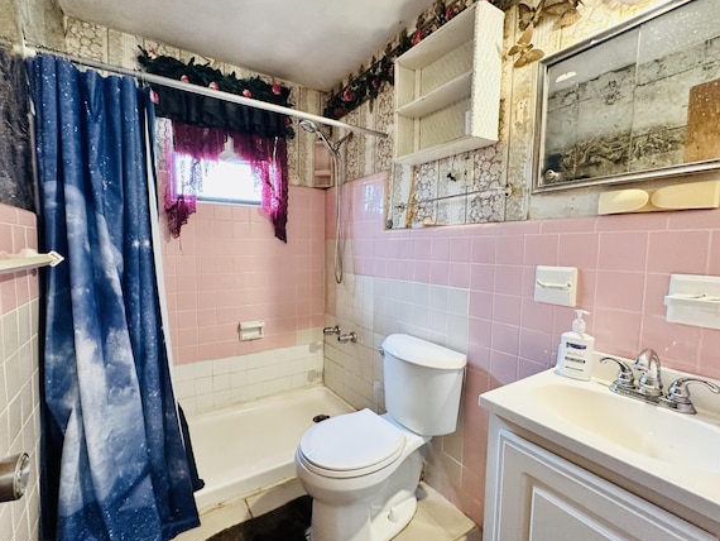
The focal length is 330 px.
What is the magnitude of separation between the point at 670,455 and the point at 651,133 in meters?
0.85

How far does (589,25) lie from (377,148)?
1057mm

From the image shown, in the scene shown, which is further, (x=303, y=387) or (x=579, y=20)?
(x=303, y=387)

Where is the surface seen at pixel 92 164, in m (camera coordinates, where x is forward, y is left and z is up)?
(1.14, 0.96, 0.38)

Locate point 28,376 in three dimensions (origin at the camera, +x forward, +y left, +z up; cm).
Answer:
(95, 101, -32)

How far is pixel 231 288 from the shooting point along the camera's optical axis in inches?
82.9

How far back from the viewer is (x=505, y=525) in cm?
87

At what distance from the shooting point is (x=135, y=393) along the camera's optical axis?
1196 millimetres

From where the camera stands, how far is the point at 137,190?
1.24 meters

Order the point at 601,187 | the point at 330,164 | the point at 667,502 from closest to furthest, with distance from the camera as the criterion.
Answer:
the point at 667,502 → the point at 601,187 → the point at 330,164

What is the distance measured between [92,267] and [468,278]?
1458mm

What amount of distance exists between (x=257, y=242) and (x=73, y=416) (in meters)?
1.33

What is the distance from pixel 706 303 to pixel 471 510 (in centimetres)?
119

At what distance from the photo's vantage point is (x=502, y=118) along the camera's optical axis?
1314 mm

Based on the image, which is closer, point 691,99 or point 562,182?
point 691,99

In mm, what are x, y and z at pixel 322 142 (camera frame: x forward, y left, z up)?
(2288, 265, 888)

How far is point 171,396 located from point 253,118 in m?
1.62

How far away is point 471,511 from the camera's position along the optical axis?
1.46 m

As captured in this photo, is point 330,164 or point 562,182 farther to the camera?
point 330,164

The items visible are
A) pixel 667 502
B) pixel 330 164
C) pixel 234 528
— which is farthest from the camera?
pixel 330 164

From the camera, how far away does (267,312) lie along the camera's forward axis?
2.25 meters

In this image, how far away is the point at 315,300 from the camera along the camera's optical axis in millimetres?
2450

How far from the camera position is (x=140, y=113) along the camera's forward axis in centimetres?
128
